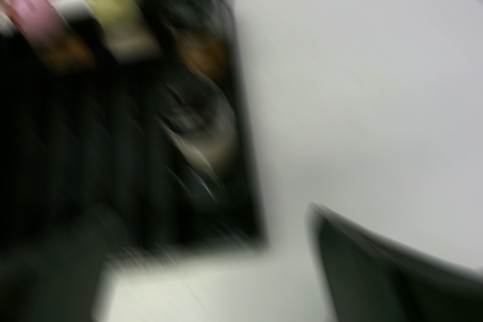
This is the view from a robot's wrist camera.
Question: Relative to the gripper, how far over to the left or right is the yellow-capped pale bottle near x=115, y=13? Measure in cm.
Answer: 11 cm to the left or so.

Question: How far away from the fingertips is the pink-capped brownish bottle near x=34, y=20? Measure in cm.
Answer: Close to 35 cm.

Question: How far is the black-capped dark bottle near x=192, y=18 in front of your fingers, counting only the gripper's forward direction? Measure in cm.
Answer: 26 cm ahead.

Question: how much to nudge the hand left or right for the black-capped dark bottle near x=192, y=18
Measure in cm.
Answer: Just about 2 cm to the left.

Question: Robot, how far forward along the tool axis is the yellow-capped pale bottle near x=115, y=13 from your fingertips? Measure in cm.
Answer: That'd be 29 cm.

